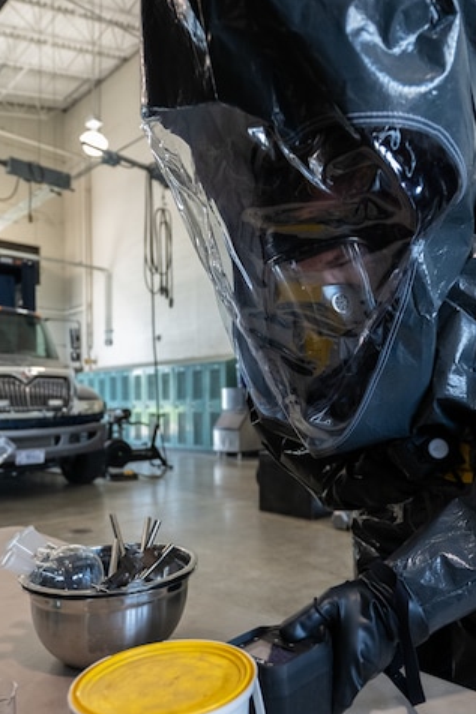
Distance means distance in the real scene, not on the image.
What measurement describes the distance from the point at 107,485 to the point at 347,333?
4.83m

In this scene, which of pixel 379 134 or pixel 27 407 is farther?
pixel 27 407

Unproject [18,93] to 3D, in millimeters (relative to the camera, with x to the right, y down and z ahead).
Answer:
(-4057, -4883, 11468)

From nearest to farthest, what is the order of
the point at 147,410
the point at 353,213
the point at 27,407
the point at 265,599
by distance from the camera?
1. the point at 353,213
2. the point at 265,599
3. the point at 27,407
4. the point at 147,410

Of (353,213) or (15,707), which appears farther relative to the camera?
(353,213)

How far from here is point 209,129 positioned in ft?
2.71

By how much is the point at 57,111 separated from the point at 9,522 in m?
10.8

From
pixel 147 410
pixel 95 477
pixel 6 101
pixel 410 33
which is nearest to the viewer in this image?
pixel 410 33

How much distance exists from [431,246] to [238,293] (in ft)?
1.19

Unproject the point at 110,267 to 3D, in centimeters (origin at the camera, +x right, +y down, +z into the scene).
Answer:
(-241, -166, 1121)

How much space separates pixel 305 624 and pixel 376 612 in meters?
0.10

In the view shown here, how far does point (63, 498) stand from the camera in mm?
4533

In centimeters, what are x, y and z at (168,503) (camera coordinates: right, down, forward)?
(-53, 117, 435)

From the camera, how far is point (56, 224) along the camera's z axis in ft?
42.0

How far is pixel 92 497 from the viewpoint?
4.60 m

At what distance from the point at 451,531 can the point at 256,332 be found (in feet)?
1.49

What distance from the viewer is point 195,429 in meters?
8.62

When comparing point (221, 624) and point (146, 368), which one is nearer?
point (221, 624)

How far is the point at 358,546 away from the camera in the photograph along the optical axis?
1133 millimetres

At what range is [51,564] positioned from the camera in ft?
2.46

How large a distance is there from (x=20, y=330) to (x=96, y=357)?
6563mm

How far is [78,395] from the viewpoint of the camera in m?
4.75

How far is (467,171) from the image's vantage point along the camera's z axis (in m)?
0.66
